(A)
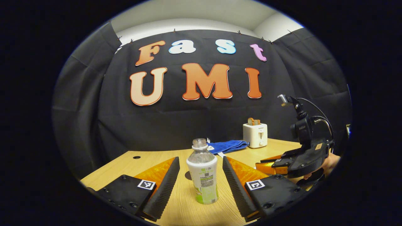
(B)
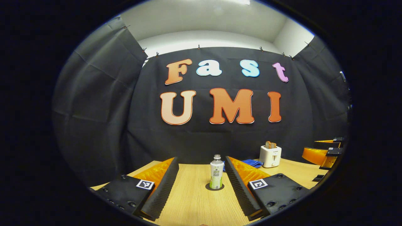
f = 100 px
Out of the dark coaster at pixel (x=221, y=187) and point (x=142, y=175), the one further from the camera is the dark coaster at pixel (x=221, y=187).
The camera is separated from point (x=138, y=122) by 79.2 cm.
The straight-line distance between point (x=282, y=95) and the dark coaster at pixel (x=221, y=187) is 100.5 cm.
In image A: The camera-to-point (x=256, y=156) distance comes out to 42.2 cm.
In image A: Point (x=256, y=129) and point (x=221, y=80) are 46.6 cm apart.
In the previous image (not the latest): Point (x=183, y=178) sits 30.1 cm from the camera.
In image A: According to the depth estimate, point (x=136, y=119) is 61.1 cm from the camera.
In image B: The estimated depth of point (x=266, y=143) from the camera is 65.9 cm.
